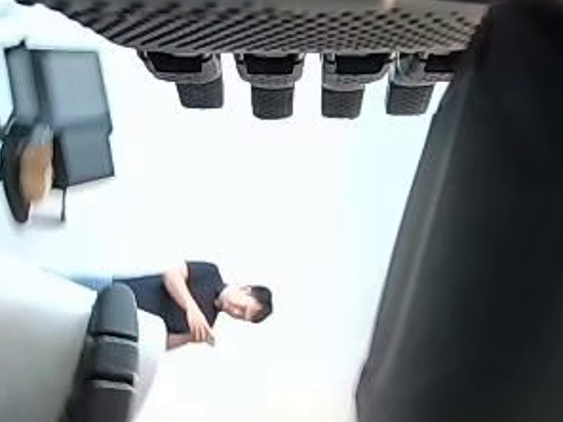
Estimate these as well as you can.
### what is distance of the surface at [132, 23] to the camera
80 millimeters or so.

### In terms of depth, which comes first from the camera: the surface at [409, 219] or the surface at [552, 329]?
The surface at [552, 329], by the look of it.

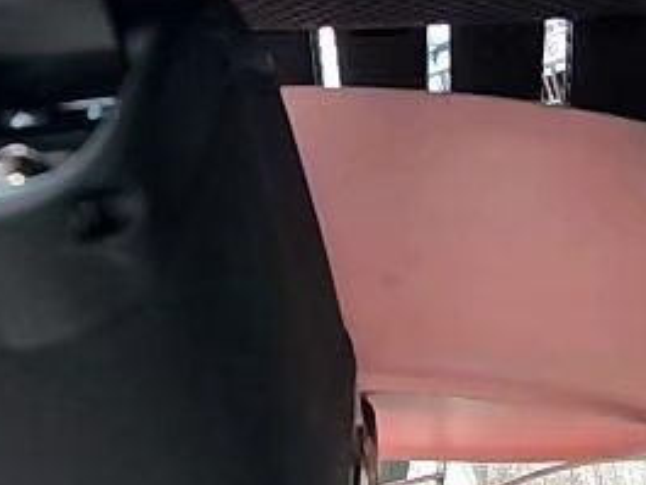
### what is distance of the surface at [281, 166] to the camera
64 millimeters or so.

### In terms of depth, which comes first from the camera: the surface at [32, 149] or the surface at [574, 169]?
The surface at [32, 149], by the look of it.

